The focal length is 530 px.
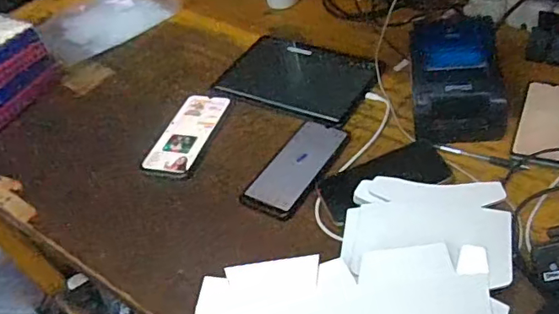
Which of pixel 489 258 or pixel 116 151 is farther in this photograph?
pixel 116 151

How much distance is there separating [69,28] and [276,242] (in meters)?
0.65

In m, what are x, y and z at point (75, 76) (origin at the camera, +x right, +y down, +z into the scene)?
(-0.329, -0.134, 0.970)

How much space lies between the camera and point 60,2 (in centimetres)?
114.4

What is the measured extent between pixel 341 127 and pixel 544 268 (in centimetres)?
35.3

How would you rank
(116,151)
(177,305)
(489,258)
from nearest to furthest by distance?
(489,258) → (177,305) → (116,151)

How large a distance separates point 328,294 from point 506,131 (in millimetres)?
337

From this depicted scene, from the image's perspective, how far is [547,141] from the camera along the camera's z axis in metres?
0.64

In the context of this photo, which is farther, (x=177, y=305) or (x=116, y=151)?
(x=116, y=151)

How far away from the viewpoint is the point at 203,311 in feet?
1.94

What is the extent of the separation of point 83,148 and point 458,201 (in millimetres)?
542

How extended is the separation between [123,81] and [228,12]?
24.4 cm

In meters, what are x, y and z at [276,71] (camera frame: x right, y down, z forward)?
(0.002, -0.143, 0.905)

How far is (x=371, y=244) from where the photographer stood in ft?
1.97

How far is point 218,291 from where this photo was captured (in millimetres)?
599

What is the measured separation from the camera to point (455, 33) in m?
0.71

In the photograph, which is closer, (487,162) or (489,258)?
(489,258)

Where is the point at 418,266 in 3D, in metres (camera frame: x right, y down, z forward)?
(0.151, 0.118, 0.550)

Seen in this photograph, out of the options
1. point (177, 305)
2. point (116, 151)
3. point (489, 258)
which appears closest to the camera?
point (489, 258)

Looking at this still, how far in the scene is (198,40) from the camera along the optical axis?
998mm

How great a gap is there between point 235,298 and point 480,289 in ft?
0.87

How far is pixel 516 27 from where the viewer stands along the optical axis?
80.7 centimetres

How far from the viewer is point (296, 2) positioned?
3.352 ft
